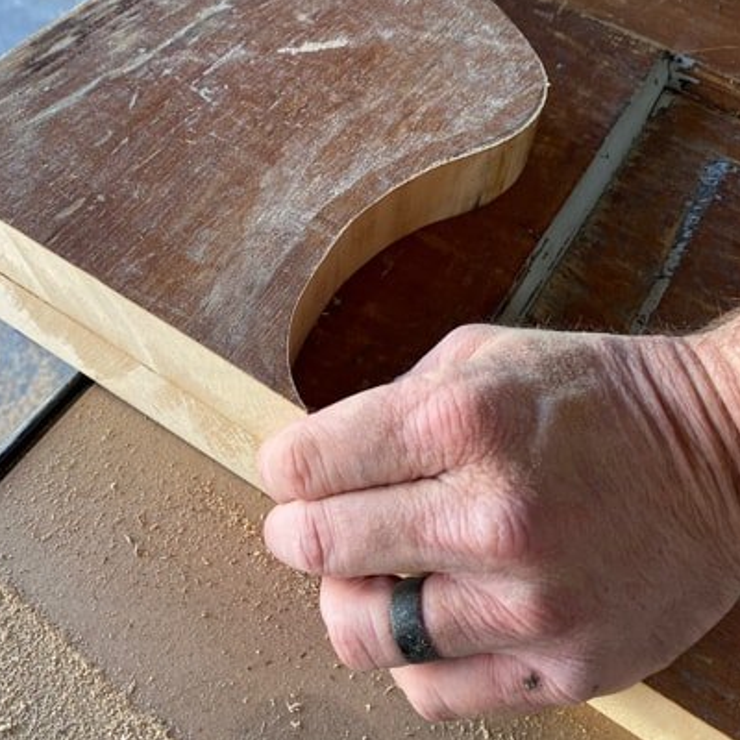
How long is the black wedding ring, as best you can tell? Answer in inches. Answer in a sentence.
I'd guess 0.9 in.
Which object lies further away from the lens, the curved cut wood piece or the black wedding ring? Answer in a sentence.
The curved cut wood piece, it's more distant.
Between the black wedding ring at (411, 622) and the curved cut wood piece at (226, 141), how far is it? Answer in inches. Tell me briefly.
Just about 6.0 in.
